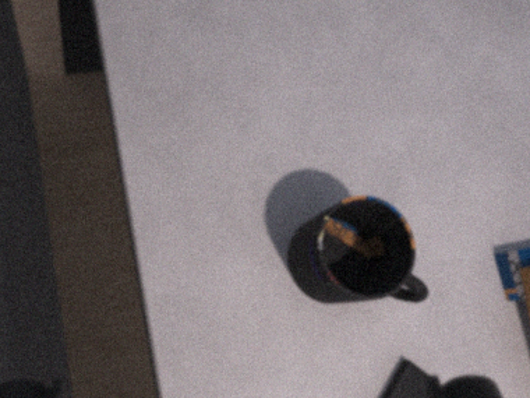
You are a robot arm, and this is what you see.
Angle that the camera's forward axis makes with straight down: 19°
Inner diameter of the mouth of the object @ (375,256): 66 millimeters
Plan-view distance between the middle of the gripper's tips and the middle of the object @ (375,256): 165 millimeters
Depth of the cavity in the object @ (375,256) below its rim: 71 millimeters
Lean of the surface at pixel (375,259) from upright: 2°
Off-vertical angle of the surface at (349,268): 90°
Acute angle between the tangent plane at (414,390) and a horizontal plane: 0°
